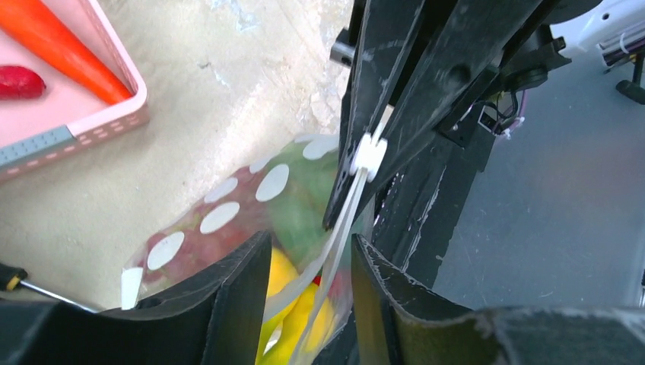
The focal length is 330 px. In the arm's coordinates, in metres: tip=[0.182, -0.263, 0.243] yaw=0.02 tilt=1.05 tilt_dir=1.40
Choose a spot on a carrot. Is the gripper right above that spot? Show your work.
Carrot: pixel (30, 23)
Spot straight below the gripper: (255, 241)
Offset right in the image ≈ -0.210 m
Offset up in the image ≈ 0.188 m
Image right, in the arm's axes = (cos(yaw), sin(yaw)) = (cos(0.02), sin(0.02)) = (1.000, 0.020)
Image up, in the arm's axes = (-sin(yaw), cos(yaw)) = (-0.020, 1.000)
Move = offset right · image right + offset up · image up = -0.210 · (1.000, 0.020) + 0.188 · (-0.020, 1.000) = (-0.214, 0.184) m
Target = tip + move = (0.182, -0.263) + (-0.214, 0.184) = (-0.032, -0.079) m
Distance to move = √((-0.214)² + 0.184²) = 0.282 m
Lined up (within 0.02 m)? 0.282 ≥ 0.02, so no
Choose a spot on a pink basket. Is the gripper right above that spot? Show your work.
Pink basket: pixel (34, 118)
Spot straight below the gripper: (255, 241)
Offset right in the image ≈ -0.214 m
Offset up in the image ≈ 0.113 m
Image right, in the arm's axes = (cos(yaw), sin(yaw)) = (cos(0.02), sin(0.02)) = (1.000, 0.020)
Image up, in the arm's axes = (-sin(yaw), cos(yaw)) = (-0.020, 1.000)
Move = offset right · image right + offset up · image up = -0.214 · (1.000, 0.020) + 0.113 · (-0.020, 1.000) = (-0.216, 0.109) m
Target = tip + move = (0.182, -0.263) + (-0.216, 0.109) = (-0.034, -0.154) m
Distance to move = √((-0.216)² + 0.109²) = 0.242 m
Lined up (within 0.02 m)? 0.242 ≥ 0.02, so no
